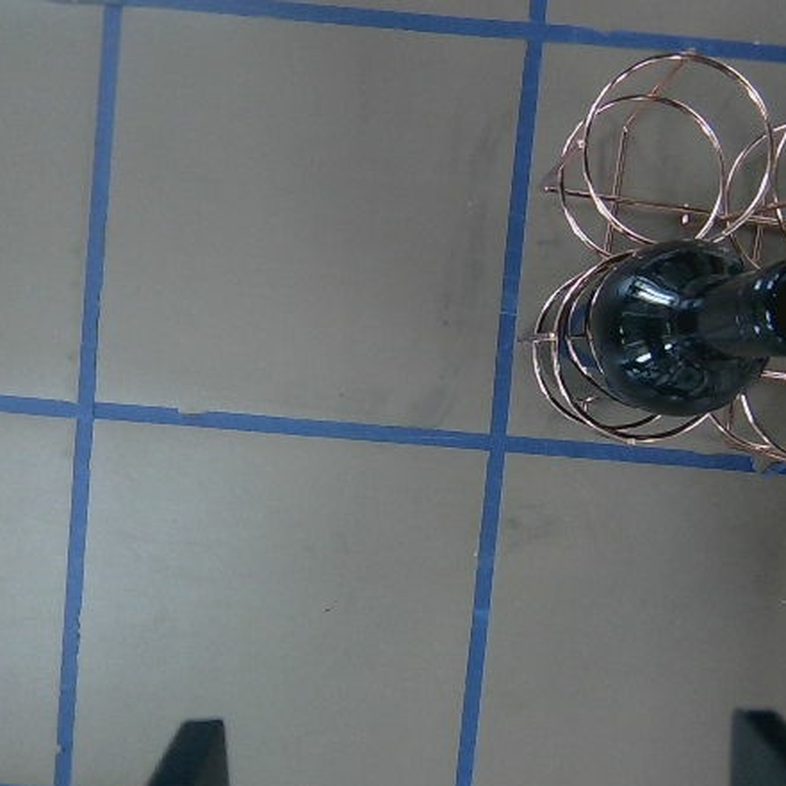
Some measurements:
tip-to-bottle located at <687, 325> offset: right by 8.8cm, up by 7.9cm and forward by 15.1cm
